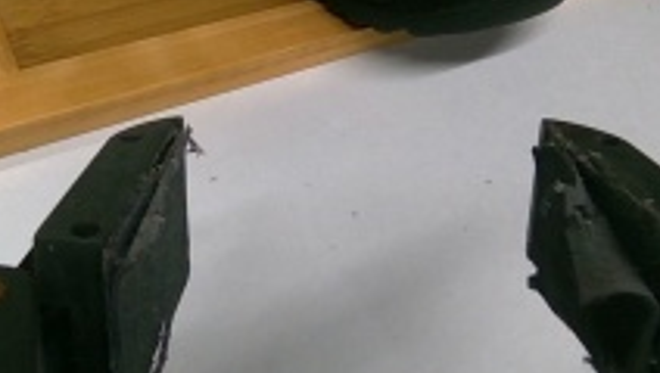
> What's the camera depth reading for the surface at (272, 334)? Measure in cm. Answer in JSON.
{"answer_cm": 15.1}
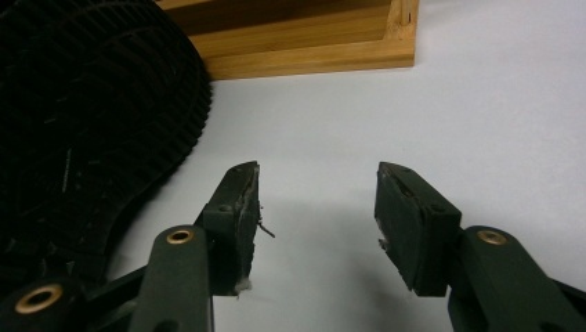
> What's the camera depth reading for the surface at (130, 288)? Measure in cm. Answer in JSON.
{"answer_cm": 6.3}
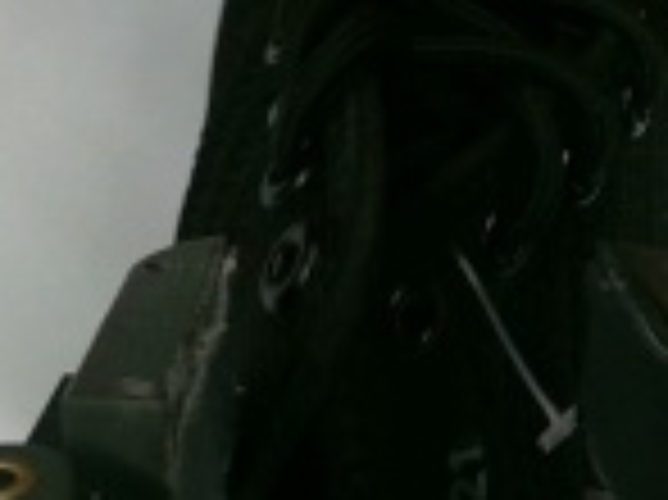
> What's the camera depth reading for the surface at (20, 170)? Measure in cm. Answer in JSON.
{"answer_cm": 22.2}
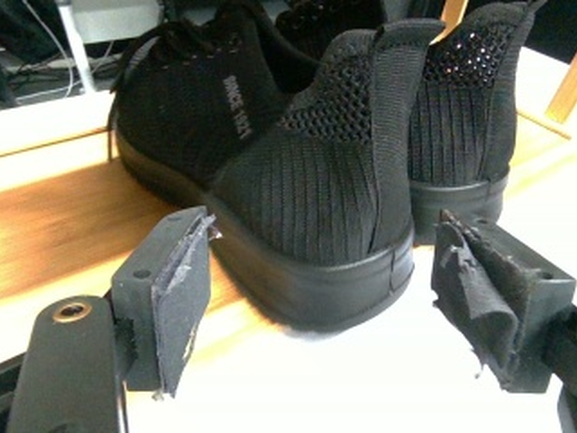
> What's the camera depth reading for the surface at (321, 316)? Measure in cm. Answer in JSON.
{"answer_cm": 17.0}
